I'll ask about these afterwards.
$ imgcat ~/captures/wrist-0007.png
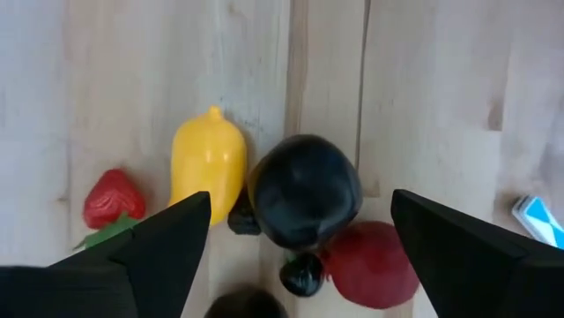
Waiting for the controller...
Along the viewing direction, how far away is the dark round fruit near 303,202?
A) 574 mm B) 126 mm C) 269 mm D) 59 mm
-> B
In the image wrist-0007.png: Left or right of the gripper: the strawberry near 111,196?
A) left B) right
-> A
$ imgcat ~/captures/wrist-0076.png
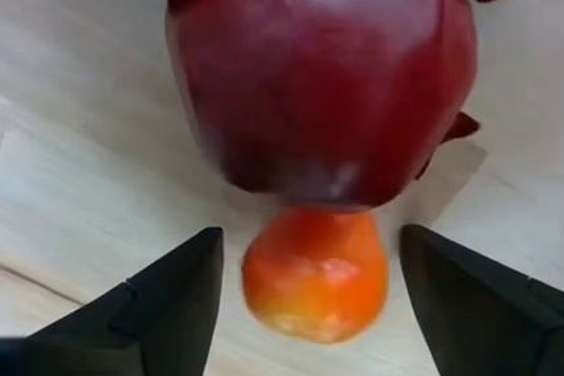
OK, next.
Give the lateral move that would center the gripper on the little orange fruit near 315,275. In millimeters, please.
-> 3 mm to the left
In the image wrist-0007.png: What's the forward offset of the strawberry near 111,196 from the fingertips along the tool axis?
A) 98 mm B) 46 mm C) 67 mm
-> B
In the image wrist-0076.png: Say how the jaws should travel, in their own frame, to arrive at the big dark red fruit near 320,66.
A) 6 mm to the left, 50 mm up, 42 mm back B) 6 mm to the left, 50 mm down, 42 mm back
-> A
